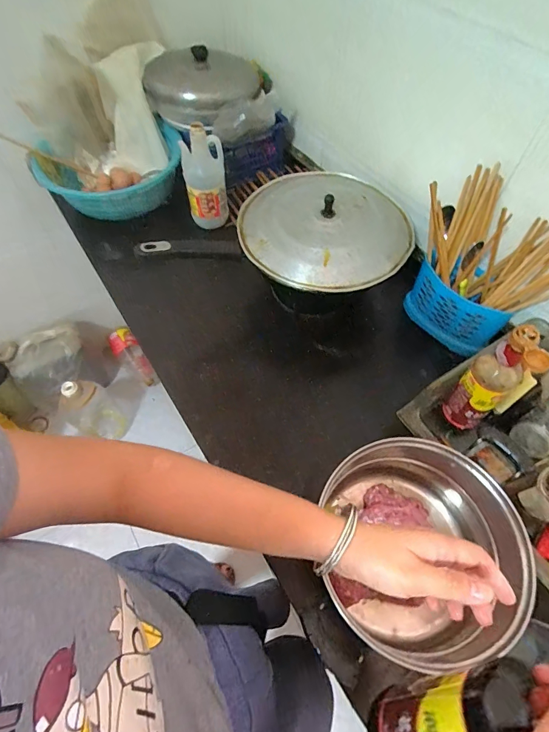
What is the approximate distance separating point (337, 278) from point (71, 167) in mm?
793

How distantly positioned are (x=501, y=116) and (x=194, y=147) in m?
0.68

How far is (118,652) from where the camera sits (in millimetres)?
240

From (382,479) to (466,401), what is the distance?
0.17 metres

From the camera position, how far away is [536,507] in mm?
514

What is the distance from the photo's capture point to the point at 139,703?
9.14 inches

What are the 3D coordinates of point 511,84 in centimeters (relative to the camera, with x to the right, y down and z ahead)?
(50.0, -59.5, 80.2)

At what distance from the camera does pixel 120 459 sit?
33.0cm

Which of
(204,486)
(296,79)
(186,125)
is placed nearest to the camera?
(204,486)

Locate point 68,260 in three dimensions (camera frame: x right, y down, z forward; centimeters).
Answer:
(-71.5, -36.9, 132.0)

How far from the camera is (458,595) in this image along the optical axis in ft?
0.88

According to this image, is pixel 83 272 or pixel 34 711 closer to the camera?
pixel 34 711

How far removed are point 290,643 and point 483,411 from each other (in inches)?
19.84

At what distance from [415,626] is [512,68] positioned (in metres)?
1.05

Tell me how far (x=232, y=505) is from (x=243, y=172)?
88.0 centimetres

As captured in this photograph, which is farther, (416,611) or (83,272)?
(83,272)

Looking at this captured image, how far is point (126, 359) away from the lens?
1607mm

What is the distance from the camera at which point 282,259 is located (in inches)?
25.97

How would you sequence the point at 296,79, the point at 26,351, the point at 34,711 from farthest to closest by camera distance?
the point at 26,351
the point at 296,79
the point at 34,711

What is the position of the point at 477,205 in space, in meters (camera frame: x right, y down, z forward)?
(0.332, -0.263, 0.621)

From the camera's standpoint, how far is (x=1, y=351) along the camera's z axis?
4.173ft

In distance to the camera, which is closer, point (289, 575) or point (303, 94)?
point (289, 575)

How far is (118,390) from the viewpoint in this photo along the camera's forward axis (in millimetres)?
1539
